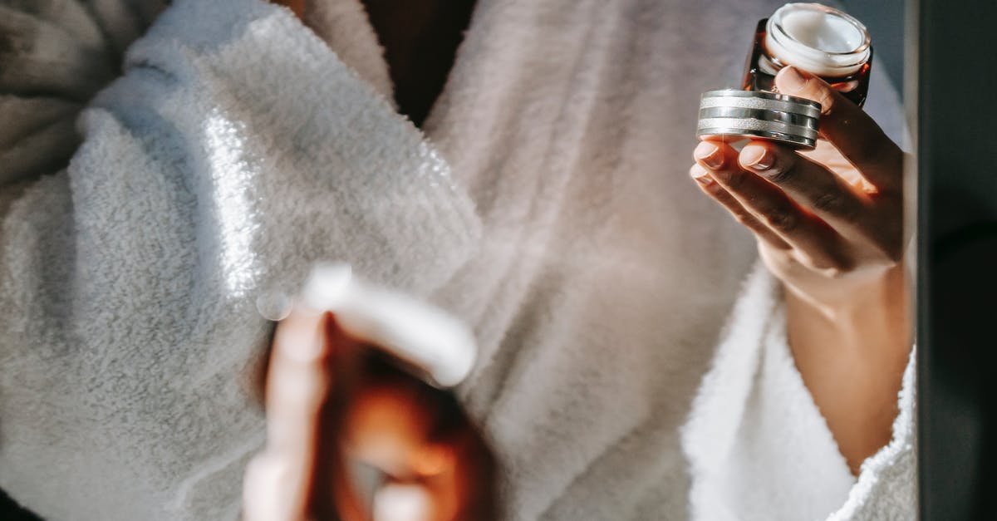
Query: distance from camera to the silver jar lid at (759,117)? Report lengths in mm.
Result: Its depth is about 400 mm.
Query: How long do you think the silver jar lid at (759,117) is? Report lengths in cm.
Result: About 6.0 cm, I think.
